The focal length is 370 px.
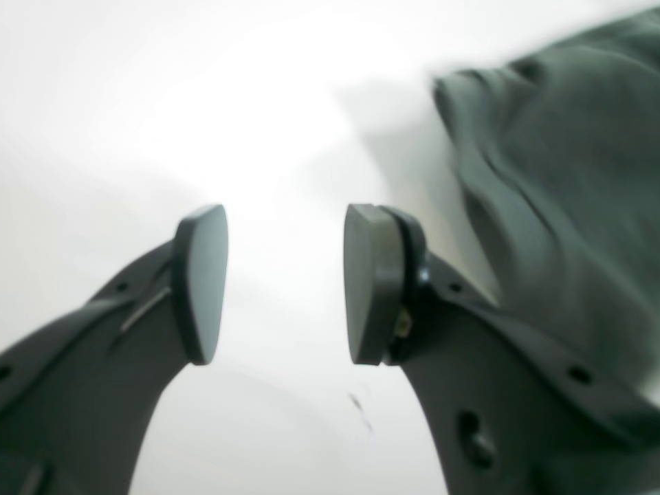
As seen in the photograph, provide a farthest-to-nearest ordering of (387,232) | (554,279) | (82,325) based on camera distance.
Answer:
(554,279)
(387,232)
(82,325)

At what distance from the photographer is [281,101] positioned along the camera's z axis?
225 millimetres

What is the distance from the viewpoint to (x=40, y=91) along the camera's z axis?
24.1 centimetres

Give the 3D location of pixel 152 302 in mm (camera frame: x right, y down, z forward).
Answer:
(-38, 12, 77)

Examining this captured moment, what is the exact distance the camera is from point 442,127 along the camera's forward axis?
0.717 feet

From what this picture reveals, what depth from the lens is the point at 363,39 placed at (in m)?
0.22

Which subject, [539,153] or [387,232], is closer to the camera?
[387,232]

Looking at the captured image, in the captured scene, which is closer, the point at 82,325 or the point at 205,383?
the point at 82,325

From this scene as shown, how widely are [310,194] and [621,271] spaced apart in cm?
17.0

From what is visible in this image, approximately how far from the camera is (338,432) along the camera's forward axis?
22.5 cm

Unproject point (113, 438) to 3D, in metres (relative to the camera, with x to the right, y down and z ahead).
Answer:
(-0.042, 0.037, 0.067)

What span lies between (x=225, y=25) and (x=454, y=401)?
24.4 centimetres

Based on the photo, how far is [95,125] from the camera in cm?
23.6

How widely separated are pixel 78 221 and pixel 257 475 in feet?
0.67

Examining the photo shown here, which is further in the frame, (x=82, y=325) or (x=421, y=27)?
(x=421, y=27)

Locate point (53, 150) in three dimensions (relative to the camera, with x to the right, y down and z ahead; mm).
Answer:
(-191, -67, 240)

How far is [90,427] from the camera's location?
0.199ft

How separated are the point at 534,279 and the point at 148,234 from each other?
0.23 metres

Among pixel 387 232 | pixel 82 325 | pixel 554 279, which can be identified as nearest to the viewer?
pixel 82 325

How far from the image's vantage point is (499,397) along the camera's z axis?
0.221ft

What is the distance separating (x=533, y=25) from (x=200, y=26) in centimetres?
19.3

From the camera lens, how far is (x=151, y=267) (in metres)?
0.09

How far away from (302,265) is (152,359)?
14.9 centimetres
